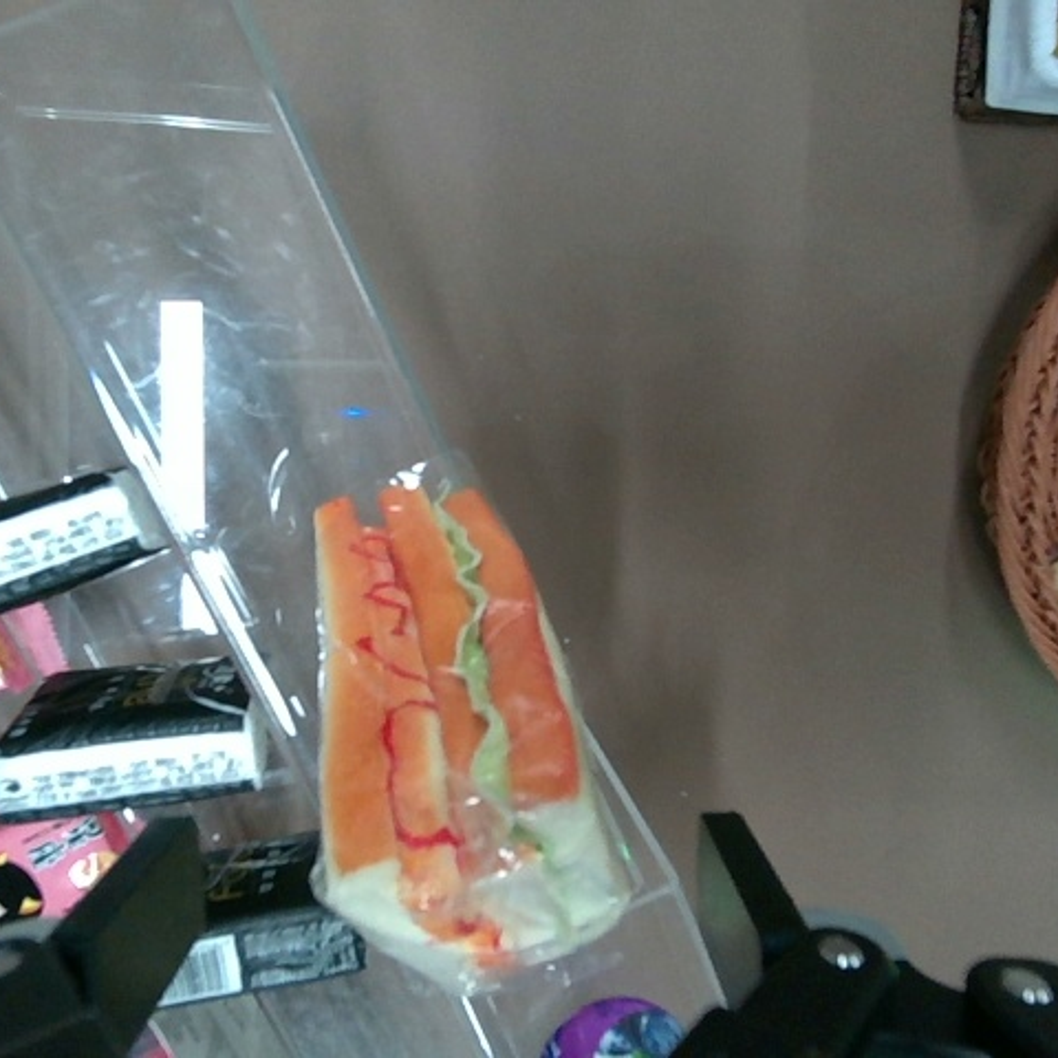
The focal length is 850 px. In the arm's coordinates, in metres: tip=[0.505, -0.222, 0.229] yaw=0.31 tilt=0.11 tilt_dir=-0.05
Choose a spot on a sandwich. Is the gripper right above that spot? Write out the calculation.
Sandwich: at (450, 741)
Spot straight below the gripper: (456, 821)
Offset right in the image ≈ -0.001 m
Offset up in the image ≈ 0.014 m
Image right, in the arm's axes = (cos(yaw), sin(yaw)) = (cos(0.31), sin(0.31)) = (0.952, 0.305)
Image up, in the arm's axes = (-sin(yaw), cos(yaw)) = (-0.305, 0.952)
Move = offset right × image right + offset up × image up = -0.001 × (0.952, 0.305) + 0.014 × (-0.305, 0.952) = (-0.005, 0.013) m
Goal = tip + move = (0.505, -0.222) + (-0.005, 0.013) = (0.500, -0.209) m
Length of the move = √((-0.005)² + 0.013²) = 0.014 m
Lined up (within 0.02 m)? 0.014 < 0.02, so yes
